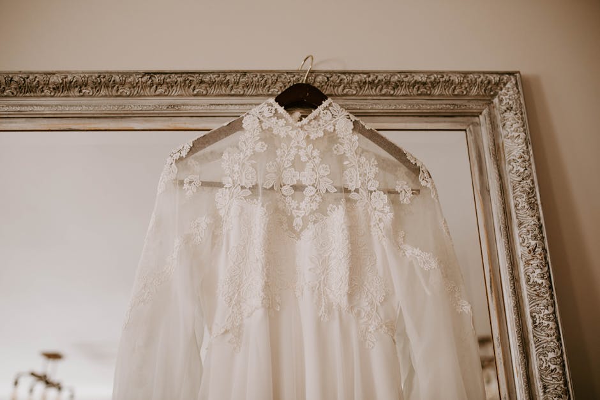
<question>Say the depth of the wooden hanger.
1: 41.3in
2: 22.2in</question>
<answer>1</answer>
